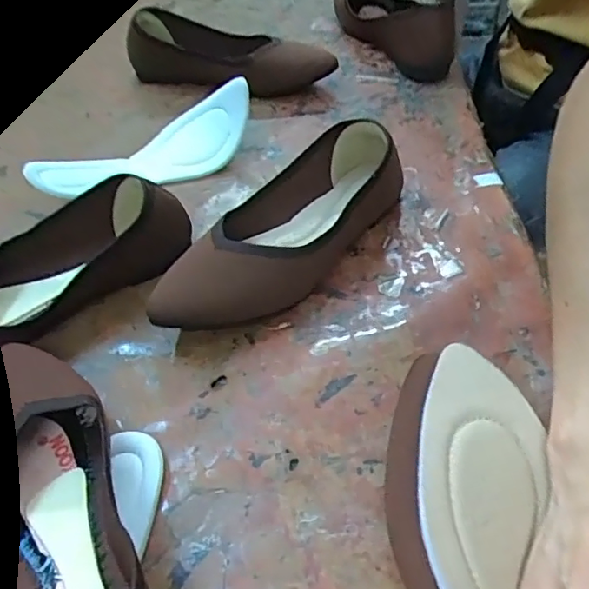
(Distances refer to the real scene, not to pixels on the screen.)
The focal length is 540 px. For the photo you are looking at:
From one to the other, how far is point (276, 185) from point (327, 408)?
19.6 centimetres

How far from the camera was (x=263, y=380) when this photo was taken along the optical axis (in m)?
0.372

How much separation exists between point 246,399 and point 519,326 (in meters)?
0.199

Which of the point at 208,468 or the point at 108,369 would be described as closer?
the point at 208,468

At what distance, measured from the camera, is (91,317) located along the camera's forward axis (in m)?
0.423

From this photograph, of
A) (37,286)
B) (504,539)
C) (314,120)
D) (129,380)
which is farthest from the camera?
(314,120)

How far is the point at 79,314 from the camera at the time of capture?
0.425 meters

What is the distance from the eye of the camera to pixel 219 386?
370 mm

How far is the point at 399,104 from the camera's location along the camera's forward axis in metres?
0.597

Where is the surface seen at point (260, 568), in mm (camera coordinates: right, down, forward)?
(-18, 147, 291)

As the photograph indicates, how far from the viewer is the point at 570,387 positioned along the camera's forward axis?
26.2cm

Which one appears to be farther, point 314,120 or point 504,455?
point 314,120

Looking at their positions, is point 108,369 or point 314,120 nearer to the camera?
point 108,369

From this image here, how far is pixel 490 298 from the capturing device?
0.403m

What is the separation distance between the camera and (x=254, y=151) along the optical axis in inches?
22.16

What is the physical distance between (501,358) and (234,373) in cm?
18.3

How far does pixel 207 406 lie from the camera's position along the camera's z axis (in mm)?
360

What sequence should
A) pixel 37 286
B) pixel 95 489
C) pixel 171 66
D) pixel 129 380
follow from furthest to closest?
pixel 171 66 → pixel 37 286 → pixel 129 380 → pixel 95 489

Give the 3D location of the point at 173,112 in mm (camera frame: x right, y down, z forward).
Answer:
(-146, -219, 654)

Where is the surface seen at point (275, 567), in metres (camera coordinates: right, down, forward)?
(-0.010, 0.146, 0.291)

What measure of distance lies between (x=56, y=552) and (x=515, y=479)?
24.3cm

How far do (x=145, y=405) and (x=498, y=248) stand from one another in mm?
293
